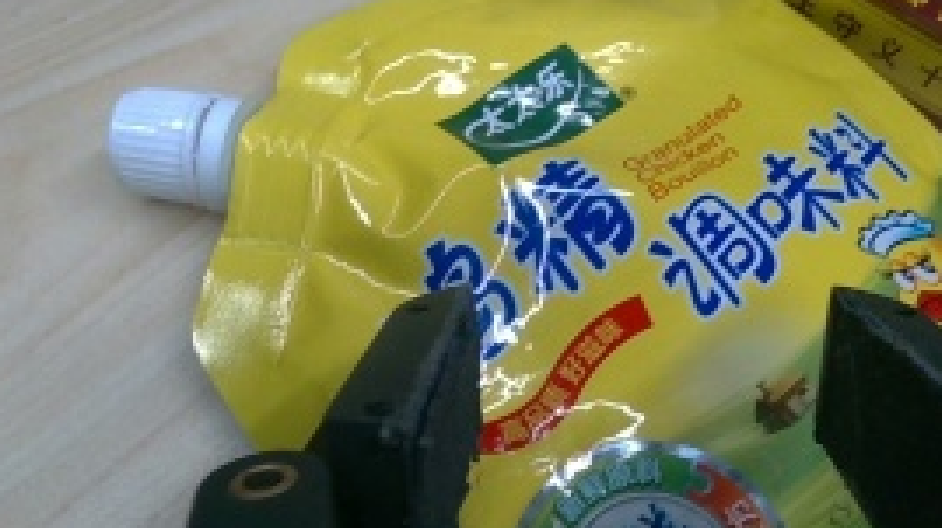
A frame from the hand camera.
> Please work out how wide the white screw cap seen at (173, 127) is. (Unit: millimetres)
It's about 21 millimetres across.
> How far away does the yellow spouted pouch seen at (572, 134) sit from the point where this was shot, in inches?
I'd say 5.7 inches.
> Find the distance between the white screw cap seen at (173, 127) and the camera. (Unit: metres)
About 0.132 metres.
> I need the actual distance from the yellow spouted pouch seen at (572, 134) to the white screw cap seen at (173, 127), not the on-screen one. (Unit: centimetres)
About 7.1 centimetres apart.
